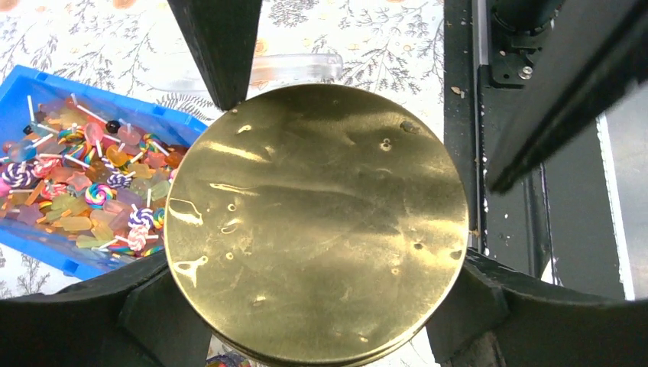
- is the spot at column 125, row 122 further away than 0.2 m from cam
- Yes
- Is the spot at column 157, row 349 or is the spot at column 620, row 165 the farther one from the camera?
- The spot at column 620, row 165
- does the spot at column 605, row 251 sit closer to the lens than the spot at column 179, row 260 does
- No
